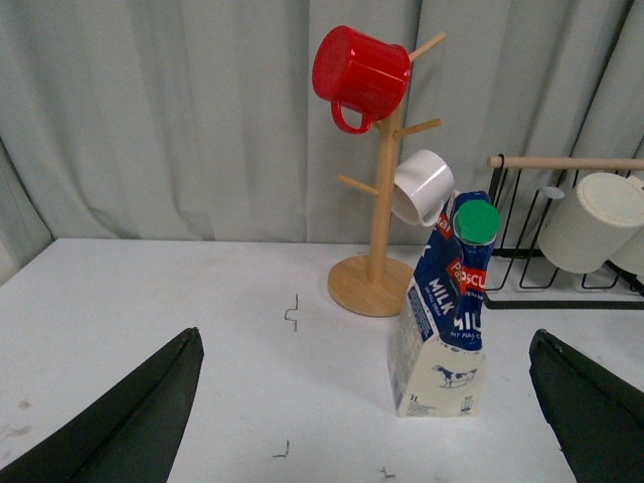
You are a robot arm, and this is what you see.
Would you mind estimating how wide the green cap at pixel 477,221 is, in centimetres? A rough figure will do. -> 3 cm
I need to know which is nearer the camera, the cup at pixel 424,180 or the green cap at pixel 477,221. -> Closer: the green cap
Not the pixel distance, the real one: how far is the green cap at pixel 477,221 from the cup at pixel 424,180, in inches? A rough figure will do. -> The distance is about 8 in.
